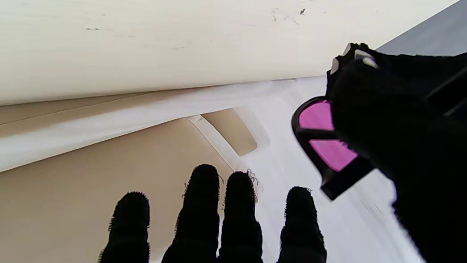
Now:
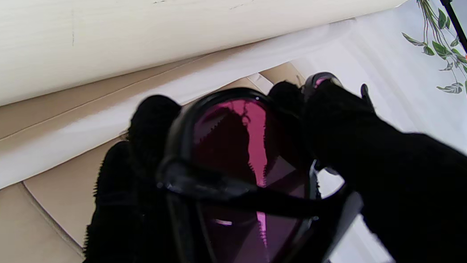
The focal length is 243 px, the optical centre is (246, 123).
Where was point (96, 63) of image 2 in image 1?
[17, 83]
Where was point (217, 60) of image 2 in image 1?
[158, 98]
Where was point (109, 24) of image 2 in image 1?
[35, 42]
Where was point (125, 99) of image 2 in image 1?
[48, 125]
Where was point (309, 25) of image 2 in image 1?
[254, 79]
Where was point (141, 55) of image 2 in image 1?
[72, 82]
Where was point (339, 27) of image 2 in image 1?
[282, 84]
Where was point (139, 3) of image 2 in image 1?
[70, 26]
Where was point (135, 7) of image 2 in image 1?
[65, 29]
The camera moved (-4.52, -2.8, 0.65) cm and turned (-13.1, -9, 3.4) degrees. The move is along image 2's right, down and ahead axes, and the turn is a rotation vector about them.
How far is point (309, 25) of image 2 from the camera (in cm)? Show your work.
Same point in image 1: (254, 79)
Lens distortion: small
Corrected for the turn = (254, 79) rotated by (13.1, 9, -3.4) degrees = (290, 15)
Disparity in x = 290 - 309 = -19 px
Pixels from centre = 290 - 246 = 44 px
Depth = (focal length * move right - pixels from centre * move ahead) / disparity = (243 * (-4.52) - 44 * 0.65) / (-19) = (-1098.36 - 28.6) / (-19) = -1126.96 / (-19) = 59.3 cm
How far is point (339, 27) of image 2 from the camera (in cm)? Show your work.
Same point in image 1: (282, 84)
Lens distortion: small
Corrected for the turn = (282, 84) rotated by (13.1, 9, -3.4) degrees = (322, 17)
Disparity in x = 322 - 339 = -17 px
Pixels from centre = 322 - 246 = 76 px
Depth = (focal length * move right - pixels from centre * move ahead) / disparity = (243 * (-4.52) - 76 * 0.65) / (-17) = (-1098.36 - 49.4) / (-17) = -1147.76 / (-17) = 67.5 cm
